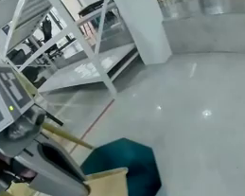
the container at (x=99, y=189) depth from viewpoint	6.8 inches.
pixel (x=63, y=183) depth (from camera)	5.5 inches.
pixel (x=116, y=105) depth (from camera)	42.1 inches.
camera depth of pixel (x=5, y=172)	4.8 inches.
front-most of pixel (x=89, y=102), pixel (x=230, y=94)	Pixel (x=230, y=94).
